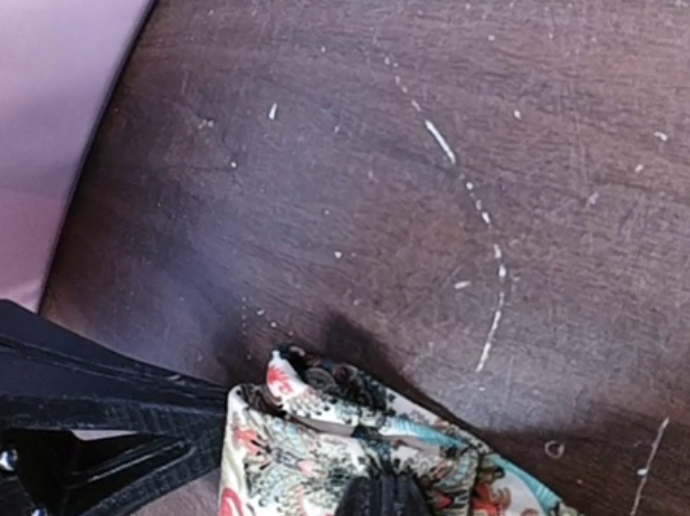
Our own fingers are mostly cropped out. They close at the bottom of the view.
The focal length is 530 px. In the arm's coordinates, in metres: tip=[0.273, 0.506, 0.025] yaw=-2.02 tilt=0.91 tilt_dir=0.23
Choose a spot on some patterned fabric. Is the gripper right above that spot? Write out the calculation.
Patterned fabric: at (323, 425)
Spot straight below the gripper: (414, 488)
Offset right in the image ≈ -0.011 m
Offset up in the image ≈ 0.014 m
Image right, in the arm's axes = (cos(yaw), sin(yaw)) = (cos(-2.02), sin(-2.02)) = (-0.434, -0.901)
Image up, in the arm's axes = (-sin(yaw), cos(yaw)) = (0.901, -0.434)
Move = offset right × image right + offset up × image up = -0.011 × (-0.434, -0.901) + 0.014 × (0.901, -0.434) = (0.017, 0.004) m
Goal = tip + move = (0.273, 0.506) + (0.017, 0.004) = (0.290, 0.510) m
Distance to move = √(0.017² + 0.004²) = 0.017 m
Lined up (within 0.02 m)? 0.017 < 0.02, so yes
